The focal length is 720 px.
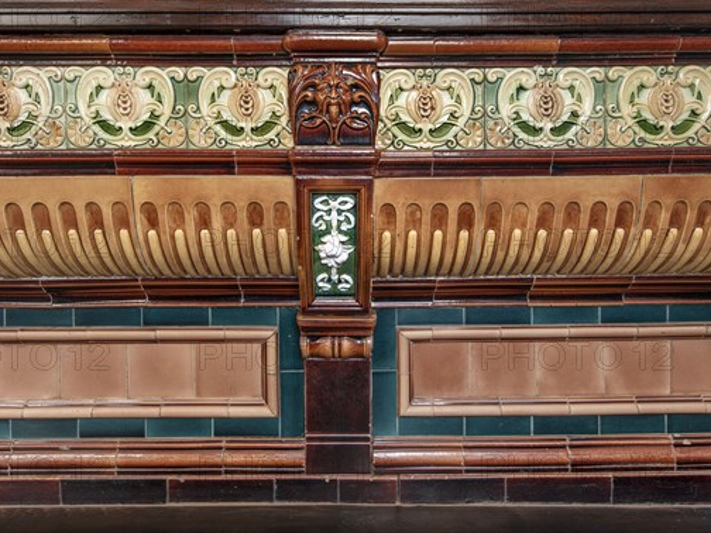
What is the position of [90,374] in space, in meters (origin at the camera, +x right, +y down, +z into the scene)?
(-0.81, 0.33, 2.19)

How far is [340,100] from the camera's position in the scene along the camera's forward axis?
186cm

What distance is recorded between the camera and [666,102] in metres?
1.93

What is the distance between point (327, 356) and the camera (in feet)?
6.76

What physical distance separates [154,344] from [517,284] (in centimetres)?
112

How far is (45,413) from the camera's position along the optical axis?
2.16 m

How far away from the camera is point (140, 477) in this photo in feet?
7.05

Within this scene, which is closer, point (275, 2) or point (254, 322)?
point (275, 2)

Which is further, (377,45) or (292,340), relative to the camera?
(292,340)

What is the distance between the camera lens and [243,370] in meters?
2.20

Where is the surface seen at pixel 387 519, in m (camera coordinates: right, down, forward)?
(0.09, 0.73, 2.07)

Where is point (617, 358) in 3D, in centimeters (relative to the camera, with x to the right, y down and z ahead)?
(80, 28, 222)

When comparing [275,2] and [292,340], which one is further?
[292,340]

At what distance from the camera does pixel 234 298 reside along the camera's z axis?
7.15 feet

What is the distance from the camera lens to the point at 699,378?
2.23 meters

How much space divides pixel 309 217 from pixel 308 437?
2.15 ft

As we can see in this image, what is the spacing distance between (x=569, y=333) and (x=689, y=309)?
39 centimetres

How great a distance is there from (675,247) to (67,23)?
1758mm

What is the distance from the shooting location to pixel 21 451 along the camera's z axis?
7.06 ft

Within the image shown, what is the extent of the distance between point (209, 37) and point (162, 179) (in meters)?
0.40

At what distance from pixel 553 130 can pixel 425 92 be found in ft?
1.19
